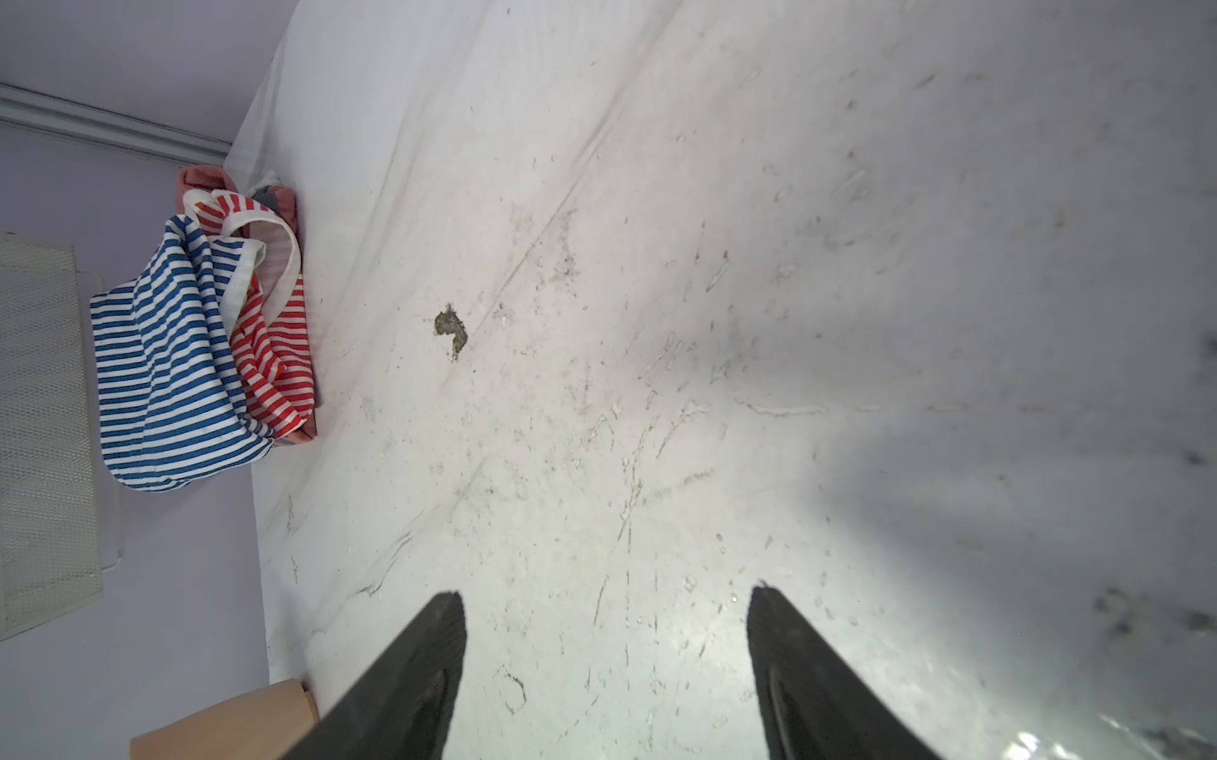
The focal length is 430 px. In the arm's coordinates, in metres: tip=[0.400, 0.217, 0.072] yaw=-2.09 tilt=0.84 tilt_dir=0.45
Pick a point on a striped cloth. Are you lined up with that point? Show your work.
Striped cloth: pixel (179, 429)
Where the gripper would land if it went straight down: (710, 536)
Gap right in the picture ≈ -0.401 m
Gap up in the picture ≈ -0.002 m
Picture right, in the arm's axes = (cos(yaw), sin(yaw)) = (cos(-2.09), sin(-2.09)) = (-0.496, -0.868)
Picture up, in the arm's axes = (-sin(yaw), cos(yaw)) = (0.868, -0.496)
Move = gap right × picture right + gap up × picture up = -0.401 × (-0.496, -0.868) + (-0.002) × (0.868, -0.496) = (0.197, 0.349) m
Goal = tip + move = (0.400, 0.217) + (0.197, 0.349) = (0.597, 0.566) m
Distance to move = √(0.197² + 0.349²) = 0.401 m
Lined up (within 0.02 m)? 0.401 ≥ 0.02, so no
